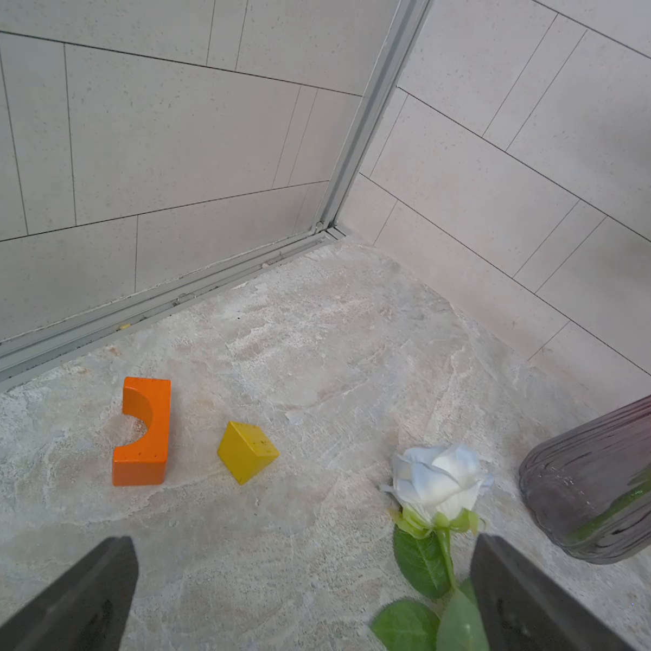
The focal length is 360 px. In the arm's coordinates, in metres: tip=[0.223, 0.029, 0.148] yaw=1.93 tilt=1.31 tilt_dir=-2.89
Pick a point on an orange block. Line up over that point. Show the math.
Orange block: pixel (141, 459)
Where the gripper would land: (201, 650)
Gap right in the picture ~ -0.057 m
Gap up in the picture ~ 0.077 m
Picture right, in the arm's axes = (cos(yaw), sin(yaw)) = (cos(1.93), sin(1.93)) = (-0.352, 0.936)
Picture up, in the arm's axes = (-sin(yaw), cos(yaw)) = (-0.936, -0.352)
Move = gap right * picture right + gap up * picture up = -0.057 * (-0.352, 0.936) + 0.077 * (-0.936, -0.352) = (-0.052, -0.080) m
New position = tip + move = (0.223, 0.029) + (-0.052, -0.080) = (0.171, -0.051) m
Distance to move = sqrt((-0.052)**2 + (-0.080)**2) = 0.095 m
Lined up before the move (within 0.02 m)? 0.095 >= 0.02, so no
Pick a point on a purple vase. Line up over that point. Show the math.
Purple vase: pixel (618, 480)
Where the gripper would land: (201, 650)
Gap right in the picture ~ 0.297 m
Gap up in the picture ~ 0.104 m
Picture right, in the arm's axes = (cos(yaw), sin(yaw)) = (cos(1.93), sin(1.93)) = (-0.352, 0.936)
Picture up, in the arm's axes = (-sin(yaw), cos(yaw)) = (-0.936, -0.352)
Move = gap right * picture right + gap up * picture up = 0.297 * (-0.352, 0.936) + 0.104 * (-0.936, -0.352) = (-0.202, 0.241) m
New position = tip + move = (0.223, 0.029) + (-0.202, 0.241) = (0.021, 0.270) m
Distance to move = sqrt((-0.202)**2 + 0.241**2) = 0.314 m
Lined up before the move (within 0.02 m)? 0.314 >= 0.02, so no
